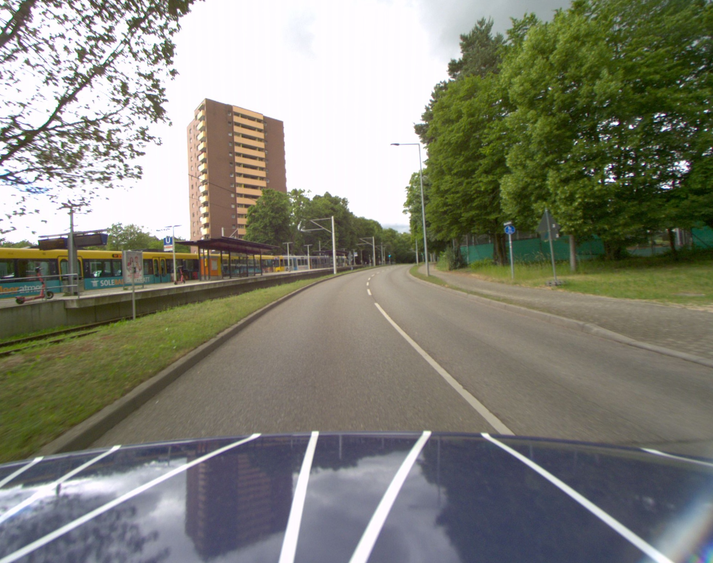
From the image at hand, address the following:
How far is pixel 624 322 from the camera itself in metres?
7.75

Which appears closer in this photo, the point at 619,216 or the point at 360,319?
the point at 360,319

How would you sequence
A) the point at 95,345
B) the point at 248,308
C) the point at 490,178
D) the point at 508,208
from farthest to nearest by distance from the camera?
the point at 490,178
the point at 508,208
the point at 248,308
the point at 95,345

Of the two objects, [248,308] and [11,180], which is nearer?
[11,180]

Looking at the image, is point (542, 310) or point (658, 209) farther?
point (658, 209)

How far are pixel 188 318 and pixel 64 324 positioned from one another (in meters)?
6.68

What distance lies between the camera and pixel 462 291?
46.7 feet

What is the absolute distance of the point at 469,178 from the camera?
22963 millimetres

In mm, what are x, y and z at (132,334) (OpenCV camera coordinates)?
(-5034, 1194, 6851)

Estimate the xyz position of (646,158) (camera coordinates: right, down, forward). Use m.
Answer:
(11.63, -5.05, 14.92)

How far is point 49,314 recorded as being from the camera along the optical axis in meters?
10.6

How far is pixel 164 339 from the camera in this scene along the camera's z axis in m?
6.24

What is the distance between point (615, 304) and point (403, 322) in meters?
5.80

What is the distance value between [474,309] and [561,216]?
7631mm

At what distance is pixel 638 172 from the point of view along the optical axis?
1497cm

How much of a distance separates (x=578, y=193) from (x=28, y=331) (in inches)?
840

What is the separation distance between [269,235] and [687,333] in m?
58.9

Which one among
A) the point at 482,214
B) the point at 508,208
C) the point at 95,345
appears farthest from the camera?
the point at 482,214

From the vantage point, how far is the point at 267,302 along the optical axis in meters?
12.2

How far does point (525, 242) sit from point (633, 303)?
62.7 ft

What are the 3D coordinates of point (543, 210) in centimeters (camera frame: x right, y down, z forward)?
(807, -316, 1566)

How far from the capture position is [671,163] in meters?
16.4

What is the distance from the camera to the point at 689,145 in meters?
14.8
